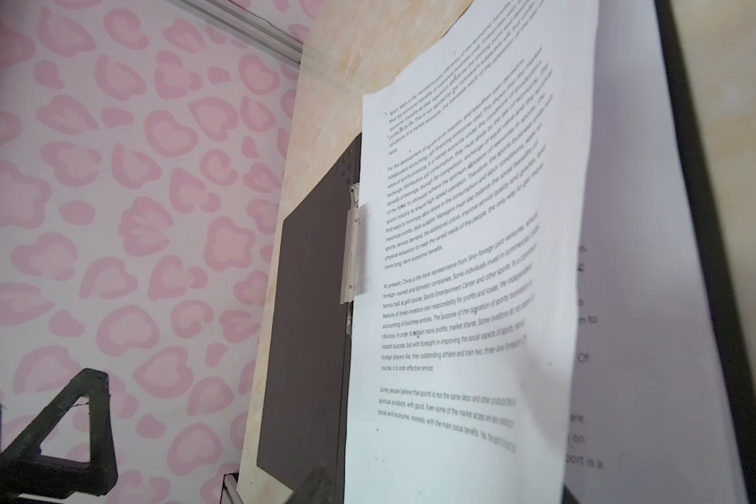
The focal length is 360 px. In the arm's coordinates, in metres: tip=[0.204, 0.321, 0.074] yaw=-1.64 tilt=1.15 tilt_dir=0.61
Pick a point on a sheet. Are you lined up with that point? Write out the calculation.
Sheet: at (477, 127)
Going straight down, the gripper lands at: (560, 464)
Error right in the picture ≈ -0.028 m
Error up in the picture ≈ 0.153 m
Picture right, in the arm's axes = (cos(yaw), sin(yaw)) = (cos(-1.64), sin(-1.64)) = (-0.069, -0.998)
Picture up, in the arm's axes = (-sin(yaw), cos(yaw)) = (0.998, -0.069)
Move = error right * picture right + error up * picture up = -0.028 * (-0.069, -0.998) + 0.153 * (0.998, -0.069) = (0.155, 0.017) m
Target = tip + move = (0.204, 0.321) + (0.155, 0.017) = (0.359, 0.338) m
Distance to move = sqrt(0.155^2 + 0.017^2) = 0.156 m
Lined up (within 0.02 m)? 0.156 >= 0.02, so no
